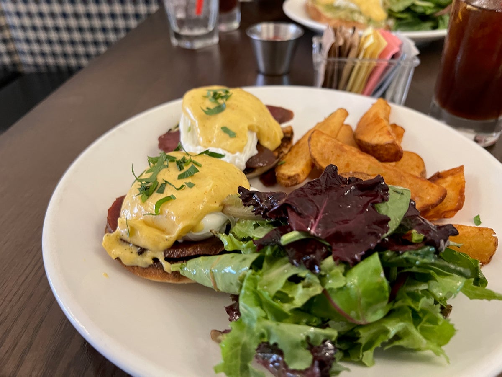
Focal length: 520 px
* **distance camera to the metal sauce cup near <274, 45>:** 49.5 centimeters
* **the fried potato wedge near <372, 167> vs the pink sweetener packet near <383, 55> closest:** the fried potato wedge
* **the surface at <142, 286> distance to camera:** 28.6 centimeters
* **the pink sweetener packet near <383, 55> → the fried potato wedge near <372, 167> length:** 14.1 centimeters
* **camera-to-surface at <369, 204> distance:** 25.7 centimeters
